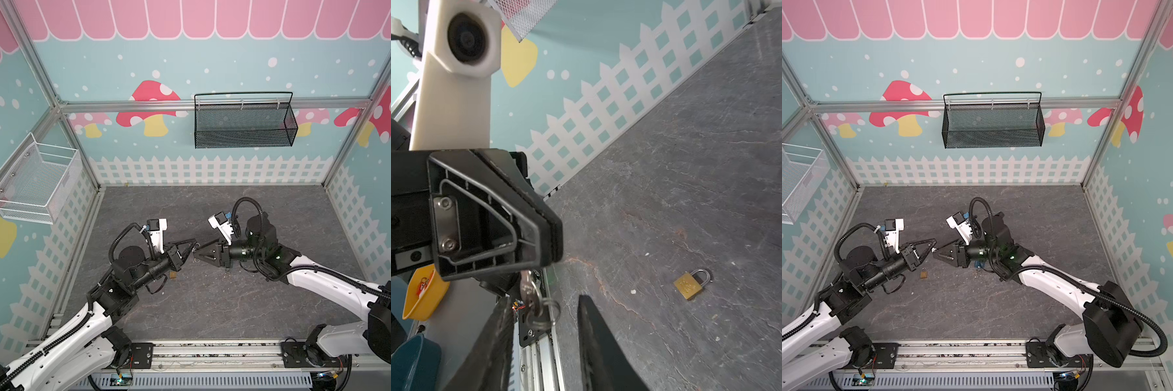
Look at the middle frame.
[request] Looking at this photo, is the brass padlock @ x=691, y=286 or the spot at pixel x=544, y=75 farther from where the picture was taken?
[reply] the spot at pixel x=544, y=75
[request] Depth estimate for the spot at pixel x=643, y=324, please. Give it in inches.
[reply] about 12.9 inches
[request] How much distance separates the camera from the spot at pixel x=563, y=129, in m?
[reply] about 0.626 meters
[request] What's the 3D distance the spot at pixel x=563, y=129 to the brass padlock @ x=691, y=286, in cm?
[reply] about 46.7 centimeters
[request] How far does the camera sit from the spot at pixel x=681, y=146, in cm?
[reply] about 47.1 centimeters
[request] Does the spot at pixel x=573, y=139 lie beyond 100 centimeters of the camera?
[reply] no
